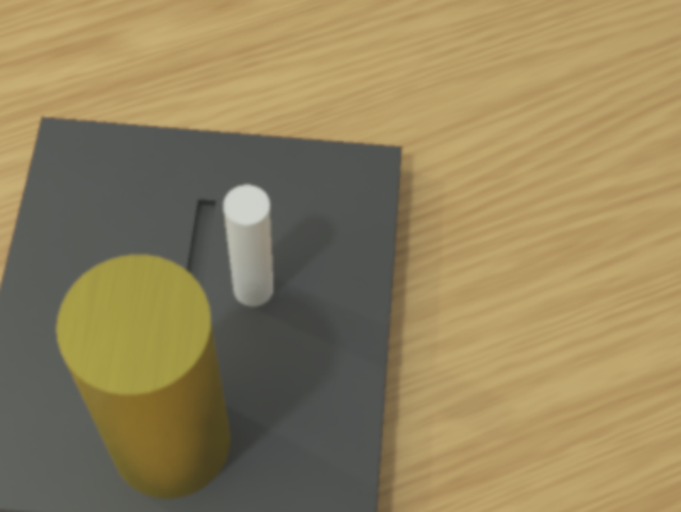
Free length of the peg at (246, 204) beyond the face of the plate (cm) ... 4.3
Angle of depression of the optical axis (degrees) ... 62
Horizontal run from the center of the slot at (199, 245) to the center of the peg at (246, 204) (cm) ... 2.0
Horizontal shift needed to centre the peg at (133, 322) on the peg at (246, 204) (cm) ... 4.6
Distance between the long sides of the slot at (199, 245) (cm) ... 0.5
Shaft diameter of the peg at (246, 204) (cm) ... 1.0
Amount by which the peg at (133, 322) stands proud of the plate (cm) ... 7.0
